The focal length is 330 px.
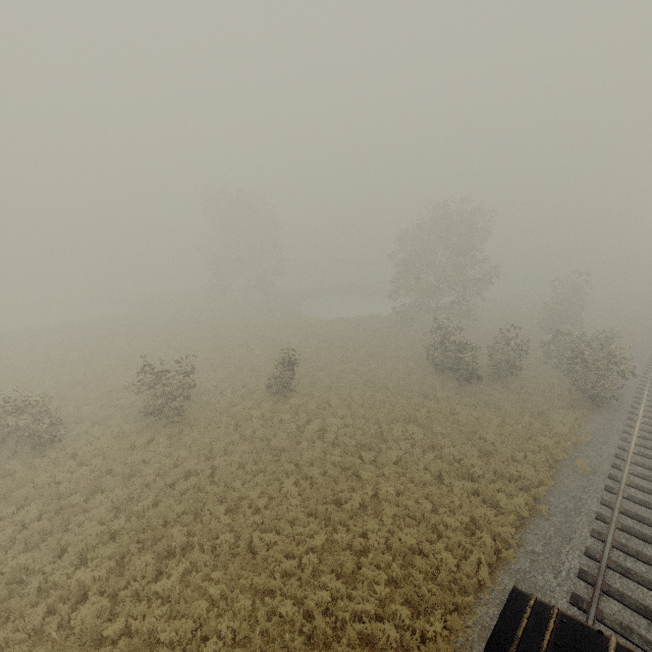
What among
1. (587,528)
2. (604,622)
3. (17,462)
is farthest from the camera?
(17,462)

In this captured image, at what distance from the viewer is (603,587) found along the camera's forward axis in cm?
920

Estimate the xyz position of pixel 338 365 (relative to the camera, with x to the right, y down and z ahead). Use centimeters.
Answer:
(104, 321, 2672)

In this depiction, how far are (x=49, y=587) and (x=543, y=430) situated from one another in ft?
70.0

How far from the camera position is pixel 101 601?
29.5 ft

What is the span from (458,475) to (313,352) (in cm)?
1772

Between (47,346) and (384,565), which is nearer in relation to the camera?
(384,565)

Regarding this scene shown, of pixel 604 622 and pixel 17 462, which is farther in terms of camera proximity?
pixel 17 462

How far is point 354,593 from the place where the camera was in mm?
9328

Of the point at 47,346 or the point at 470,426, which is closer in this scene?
the point at 470,426

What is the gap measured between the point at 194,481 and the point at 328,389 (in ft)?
35.4

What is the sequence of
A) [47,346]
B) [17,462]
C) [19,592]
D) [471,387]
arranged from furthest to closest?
[47,346] → [471,387] → [17,462] → [19,592]

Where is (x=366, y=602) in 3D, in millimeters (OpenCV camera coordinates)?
(1110, 7629, 8992)

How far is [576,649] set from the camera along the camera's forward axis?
3.64 m

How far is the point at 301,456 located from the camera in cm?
1533

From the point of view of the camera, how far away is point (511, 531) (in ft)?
35.3

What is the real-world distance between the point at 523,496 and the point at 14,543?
18.4 metres
